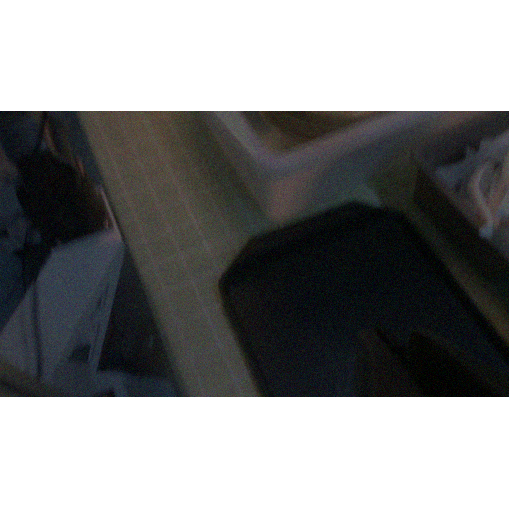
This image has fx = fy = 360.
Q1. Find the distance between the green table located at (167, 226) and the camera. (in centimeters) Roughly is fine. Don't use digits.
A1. Fifty-five centimetres.

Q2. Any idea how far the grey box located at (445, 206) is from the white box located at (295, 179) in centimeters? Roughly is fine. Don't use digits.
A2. Twenty-one centimetres.

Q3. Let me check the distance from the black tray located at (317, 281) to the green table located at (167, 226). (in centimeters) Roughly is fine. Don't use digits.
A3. Twenty-four centimetres.

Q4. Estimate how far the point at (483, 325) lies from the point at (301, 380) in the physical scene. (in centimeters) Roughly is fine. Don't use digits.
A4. Twenty-five centimetres.

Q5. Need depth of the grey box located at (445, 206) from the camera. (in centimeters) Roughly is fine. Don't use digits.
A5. Fifty centimetres.

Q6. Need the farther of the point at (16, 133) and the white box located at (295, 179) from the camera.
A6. The white box located at (295, 179).

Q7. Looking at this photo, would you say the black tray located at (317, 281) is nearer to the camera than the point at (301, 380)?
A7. No.

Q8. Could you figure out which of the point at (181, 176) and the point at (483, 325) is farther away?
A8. The point at (181, 176).

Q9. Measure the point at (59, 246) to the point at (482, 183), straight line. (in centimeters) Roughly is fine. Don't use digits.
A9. Sixty centimetres.

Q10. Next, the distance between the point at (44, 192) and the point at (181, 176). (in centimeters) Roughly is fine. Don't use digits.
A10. Twenty-one centimetres.

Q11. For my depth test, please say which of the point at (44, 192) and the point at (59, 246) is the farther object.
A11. The point at (59, 246).

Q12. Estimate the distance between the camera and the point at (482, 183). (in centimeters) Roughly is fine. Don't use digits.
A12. Forty-nine centimetres.

